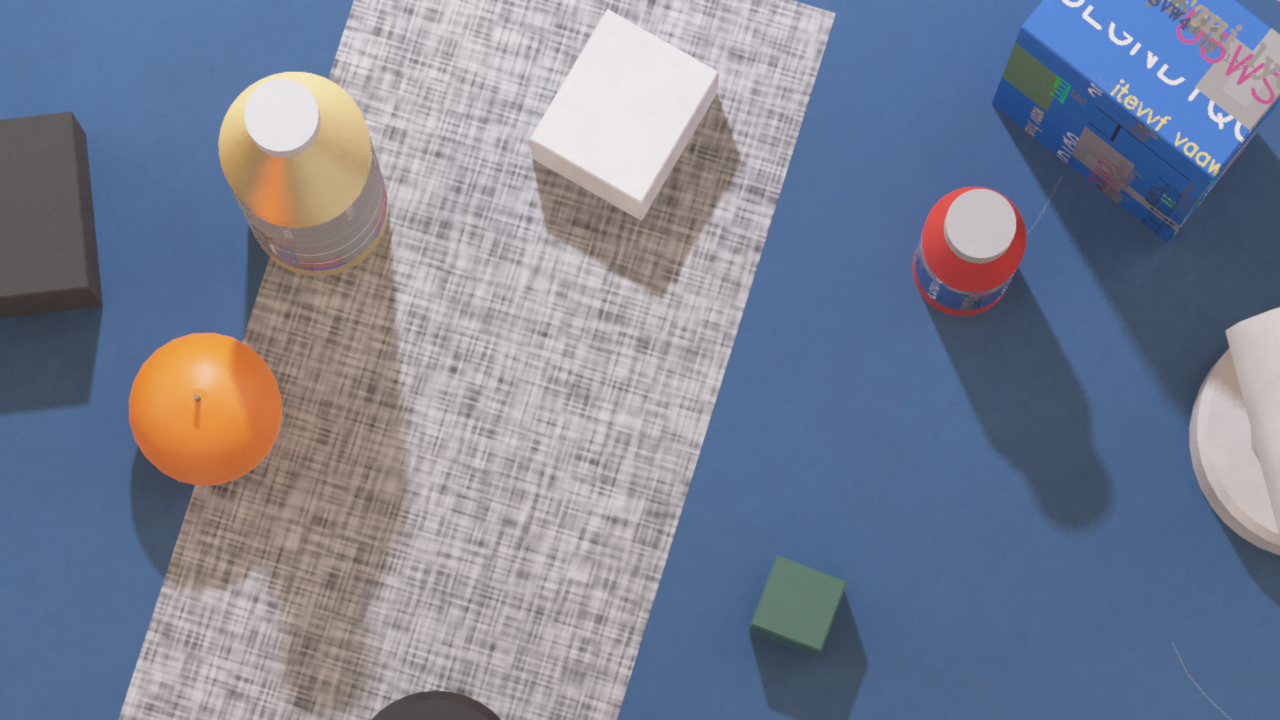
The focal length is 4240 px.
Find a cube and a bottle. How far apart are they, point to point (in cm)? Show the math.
Cube: pixel (797, 606), depth ~ 185.7 cm
Bottle: pixel (969, 251), depth ~ 180.4 cm
Gap in the image plane ~ 17.0 cm
Depth gap = 185.7 - 180.4 = 5.3 cm
Straight-line distance = sqrt(gap in the image plane**2 + depth gap**2) = sqrt(17.0**2 + 5.3**2) = 17.8 cm
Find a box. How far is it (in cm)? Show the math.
Pixel: (624, 114)
Edge pixels: (581, 186), (666, 42)
Apparent size = sqrt((666 - 581)**2 + (186 - 42)**2) = 167 px
Real size ~ 7.5 cm
Distance from the camera = focal length * real size / apparent size = 4240 * 7.5 / 167 = 190.4 cm
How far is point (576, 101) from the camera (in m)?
1.879
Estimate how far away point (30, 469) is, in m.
1.899
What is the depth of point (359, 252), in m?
1.892
